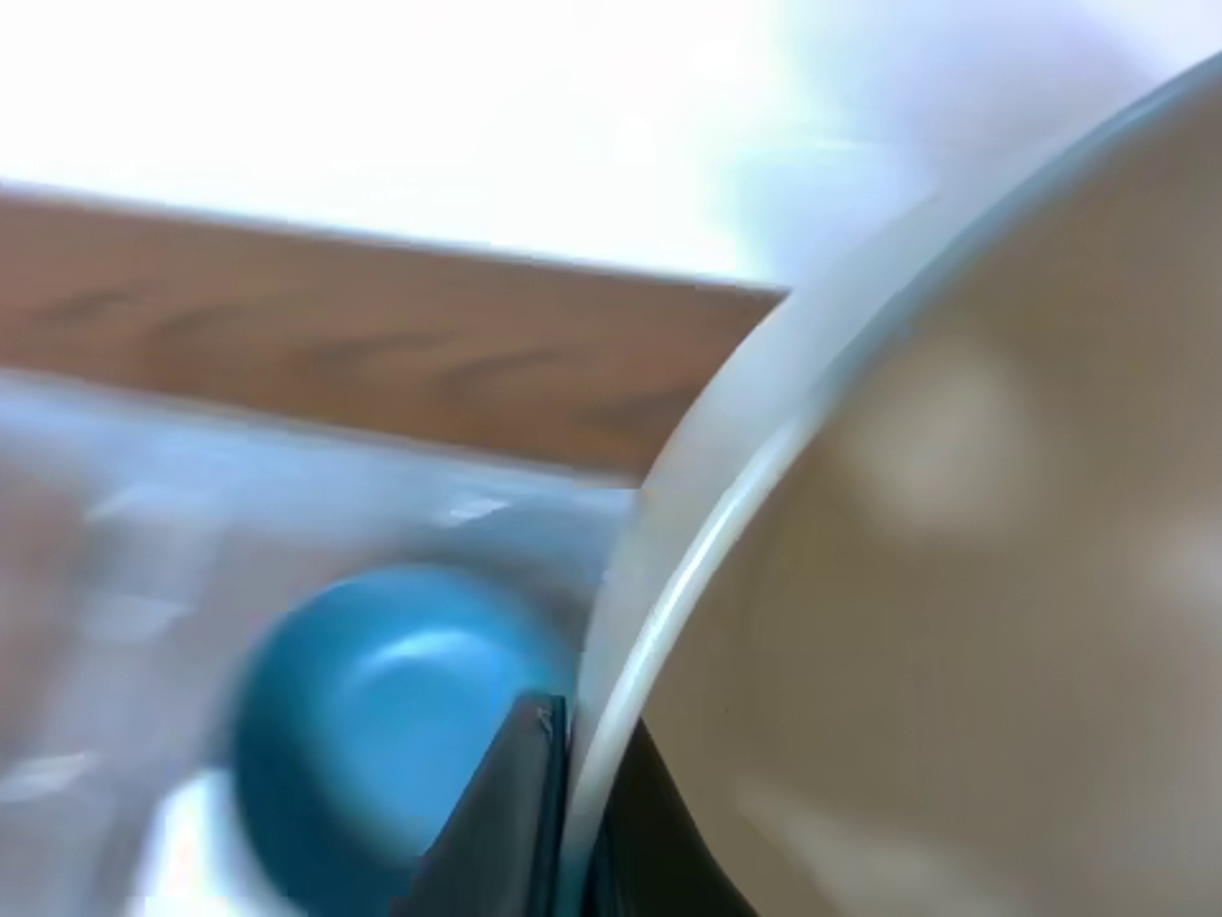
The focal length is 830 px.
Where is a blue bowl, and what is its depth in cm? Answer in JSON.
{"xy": [388, 676], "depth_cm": 42.0}
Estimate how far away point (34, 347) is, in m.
0.56
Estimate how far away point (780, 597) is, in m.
0.13
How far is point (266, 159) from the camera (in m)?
0.49
